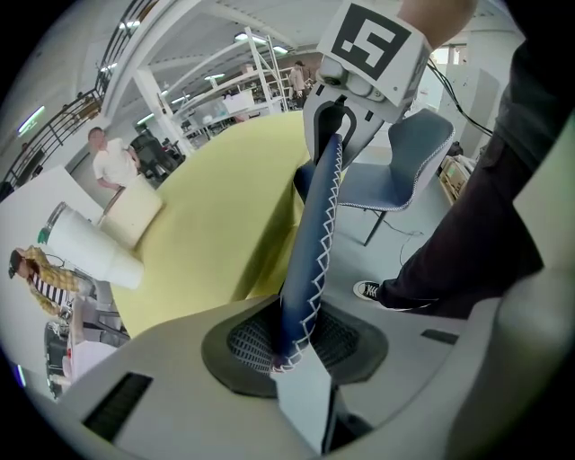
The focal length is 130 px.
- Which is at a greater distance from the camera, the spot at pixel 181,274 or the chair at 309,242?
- the spot at pixel 181,274
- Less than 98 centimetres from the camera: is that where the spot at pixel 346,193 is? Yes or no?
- yes
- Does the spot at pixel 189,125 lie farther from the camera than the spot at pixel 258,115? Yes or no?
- yes
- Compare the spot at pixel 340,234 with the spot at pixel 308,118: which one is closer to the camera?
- the spot at pixel 308,118
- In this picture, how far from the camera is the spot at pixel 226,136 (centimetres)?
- 66.6 centimetres
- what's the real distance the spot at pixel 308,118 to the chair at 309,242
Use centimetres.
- 16.4 centimetres
